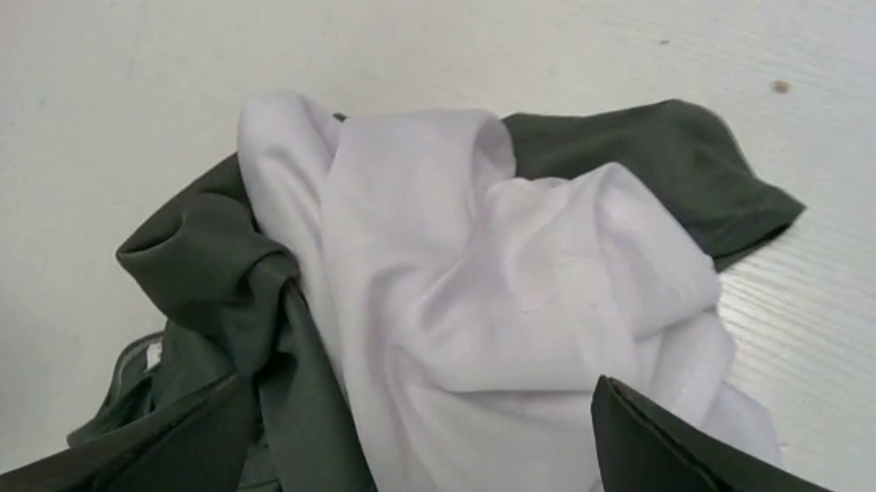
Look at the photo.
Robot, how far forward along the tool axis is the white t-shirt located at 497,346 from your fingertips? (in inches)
1.6 inches
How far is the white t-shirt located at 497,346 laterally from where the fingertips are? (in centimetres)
right 2.2 centimetres
